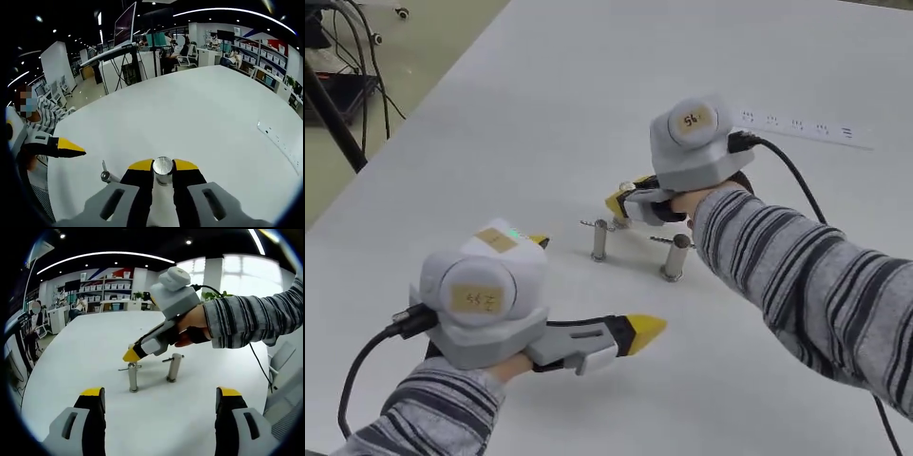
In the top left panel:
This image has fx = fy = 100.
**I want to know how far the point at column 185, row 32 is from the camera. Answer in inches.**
148.9 inches

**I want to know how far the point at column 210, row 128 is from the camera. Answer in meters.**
0.193 meters

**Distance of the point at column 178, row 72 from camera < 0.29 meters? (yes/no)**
No

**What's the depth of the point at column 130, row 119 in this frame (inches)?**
9.4 inches

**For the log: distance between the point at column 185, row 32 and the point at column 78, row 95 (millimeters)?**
5610 millimeters

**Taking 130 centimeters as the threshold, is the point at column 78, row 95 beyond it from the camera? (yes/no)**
Yes

